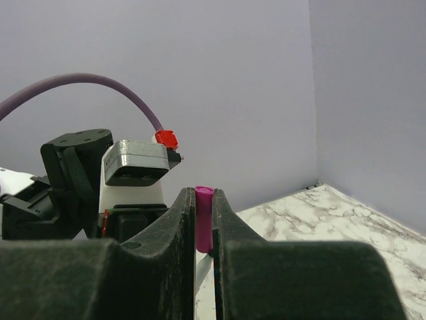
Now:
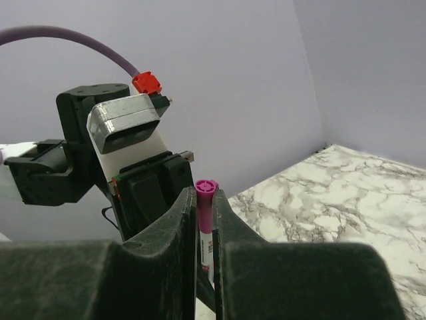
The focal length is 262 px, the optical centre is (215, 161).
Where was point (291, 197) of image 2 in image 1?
[276, 232]
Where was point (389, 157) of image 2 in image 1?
[377, 209]
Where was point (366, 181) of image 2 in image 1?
[352, 229]
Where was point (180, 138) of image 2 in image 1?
hidden
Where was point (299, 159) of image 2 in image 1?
[288, 192]
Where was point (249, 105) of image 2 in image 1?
[250, 130]
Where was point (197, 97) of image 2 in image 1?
[199, 113]
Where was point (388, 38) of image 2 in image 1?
[397, 96]
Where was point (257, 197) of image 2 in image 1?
hidden
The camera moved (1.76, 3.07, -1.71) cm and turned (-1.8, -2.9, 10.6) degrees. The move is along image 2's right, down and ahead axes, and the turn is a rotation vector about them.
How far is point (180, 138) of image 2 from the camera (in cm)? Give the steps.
Same point in image 1: hidden, so can't triangulate
Depth ≈ 72.1 cm
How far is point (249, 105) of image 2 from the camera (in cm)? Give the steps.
Same point in image 1: (250, 130)
Lens distortion: small
Without the rotation = (250, 130) rotated by (1.8, 2.9, -10.6) degrees = (257, 114)
Shift in y = 114 − 105 = 9 px, too small to triangulate
Depth ≈ 76.2 cm
